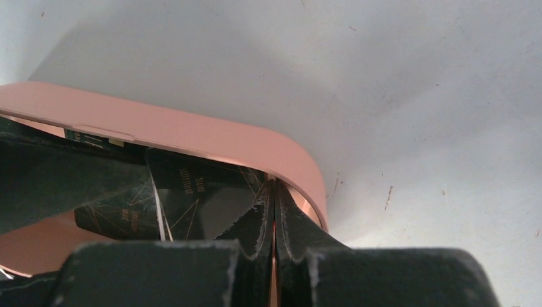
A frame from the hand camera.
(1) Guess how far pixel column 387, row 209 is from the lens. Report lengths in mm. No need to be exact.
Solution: approximately 155 mm
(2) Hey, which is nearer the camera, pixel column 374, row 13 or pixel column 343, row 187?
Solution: pixel column 374, row 13
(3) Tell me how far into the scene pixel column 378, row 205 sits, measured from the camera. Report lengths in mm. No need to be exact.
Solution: approximately 155 mm
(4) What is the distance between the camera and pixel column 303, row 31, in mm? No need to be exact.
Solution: approximately 123 mm
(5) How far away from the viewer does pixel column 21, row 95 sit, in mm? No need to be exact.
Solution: approximately 130 mm
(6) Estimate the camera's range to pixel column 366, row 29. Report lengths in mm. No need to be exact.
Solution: approximately 119 mm
